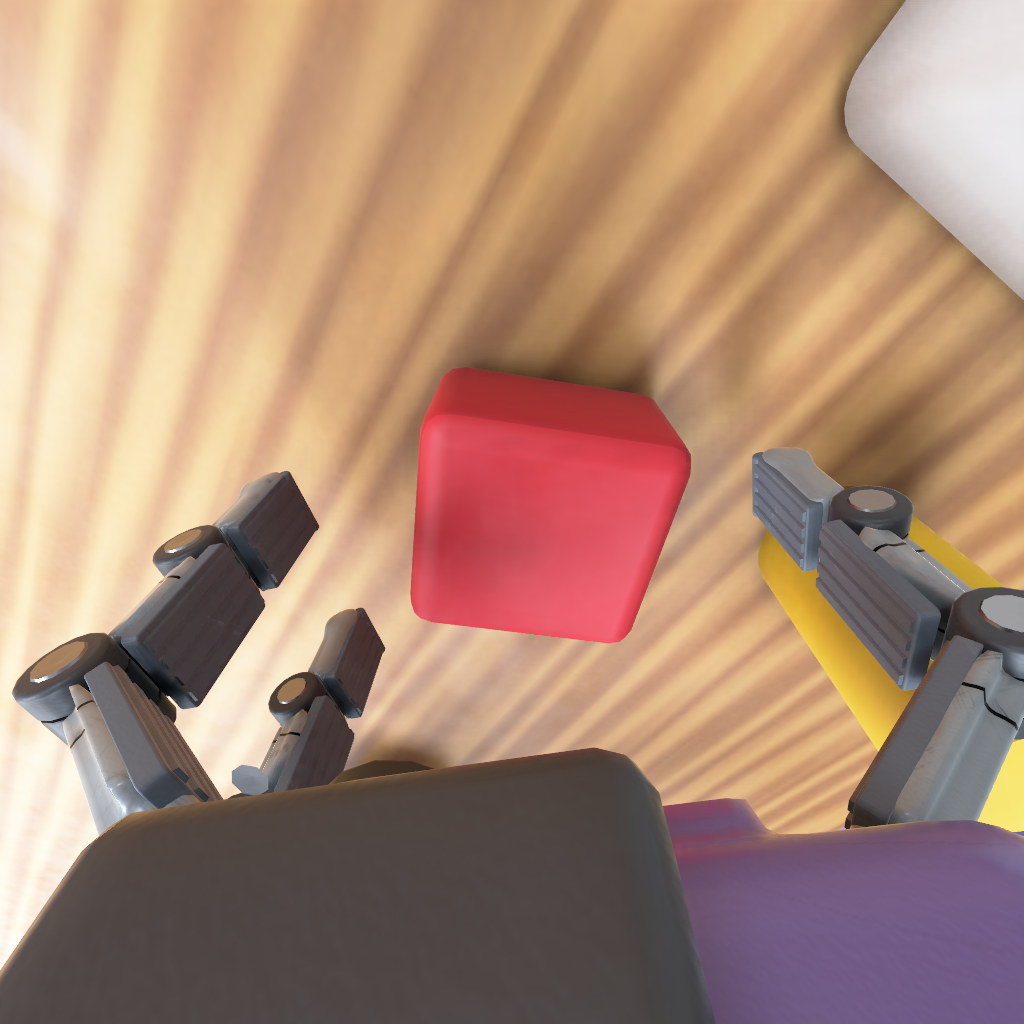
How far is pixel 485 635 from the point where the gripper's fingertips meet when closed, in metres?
0.089

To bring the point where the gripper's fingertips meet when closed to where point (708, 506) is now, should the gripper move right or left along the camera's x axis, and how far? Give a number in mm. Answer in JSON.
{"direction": "right", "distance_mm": 67}

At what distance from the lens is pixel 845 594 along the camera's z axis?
105 millimetres

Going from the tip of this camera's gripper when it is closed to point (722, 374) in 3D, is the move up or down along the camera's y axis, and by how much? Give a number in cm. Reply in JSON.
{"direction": "up", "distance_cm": 5.0}

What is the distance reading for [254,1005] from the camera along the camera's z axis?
19 millimetres

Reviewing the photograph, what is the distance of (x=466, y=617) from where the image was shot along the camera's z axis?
0.496 ft

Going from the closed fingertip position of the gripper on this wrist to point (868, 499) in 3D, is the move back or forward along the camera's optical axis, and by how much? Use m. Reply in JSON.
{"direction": "back", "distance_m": 0.045}

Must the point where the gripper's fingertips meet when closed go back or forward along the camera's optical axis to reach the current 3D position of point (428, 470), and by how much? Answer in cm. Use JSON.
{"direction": "back", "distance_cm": 2.7}

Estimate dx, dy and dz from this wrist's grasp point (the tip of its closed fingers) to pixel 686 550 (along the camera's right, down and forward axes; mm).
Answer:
(62, 10, 45)

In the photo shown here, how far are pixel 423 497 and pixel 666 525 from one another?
0.066m

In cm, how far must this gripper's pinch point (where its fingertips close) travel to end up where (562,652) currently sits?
9.7

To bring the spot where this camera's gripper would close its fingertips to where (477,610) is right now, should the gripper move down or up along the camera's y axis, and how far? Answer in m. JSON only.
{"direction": "down", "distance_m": 0.025}

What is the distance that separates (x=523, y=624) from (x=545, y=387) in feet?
0.236

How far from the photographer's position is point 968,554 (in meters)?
0.198

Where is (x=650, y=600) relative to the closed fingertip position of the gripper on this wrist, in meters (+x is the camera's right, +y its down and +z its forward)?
(0.052, 0.033, 0.058)

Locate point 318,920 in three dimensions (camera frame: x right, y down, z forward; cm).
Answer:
(-0.8, 1.7, 2.0)

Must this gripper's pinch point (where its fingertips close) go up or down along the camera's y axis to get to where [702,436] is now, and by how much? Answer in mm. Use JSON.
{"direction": "up", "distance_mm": 31}

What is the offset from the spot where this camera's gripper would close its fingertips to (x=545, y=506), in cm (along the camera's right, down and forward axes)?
(0.1, -0.6, -2.4)

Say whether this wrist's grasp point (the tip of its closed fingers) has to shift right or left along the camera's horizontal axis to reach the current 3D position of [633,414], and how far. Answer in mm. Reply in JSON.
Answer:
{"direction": "right", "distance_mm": 27}

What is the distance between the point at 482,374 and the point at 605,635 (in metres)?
0.088
